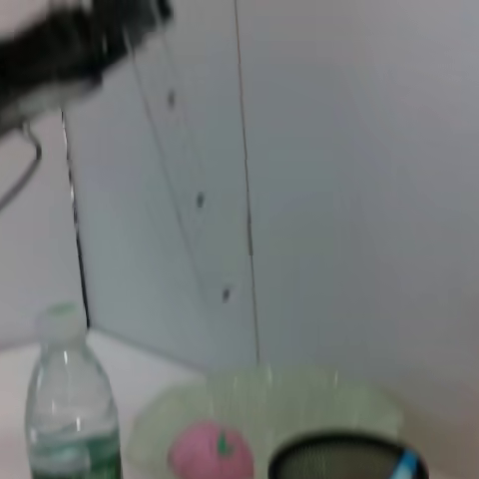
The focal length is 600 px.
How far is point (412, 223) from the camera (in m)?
0.480
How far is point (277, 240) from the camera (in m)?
0.600
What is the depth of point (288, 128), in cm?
56.2
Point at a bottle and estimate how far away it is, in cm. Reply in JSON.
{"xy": [71, 411], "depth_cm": 38.2}
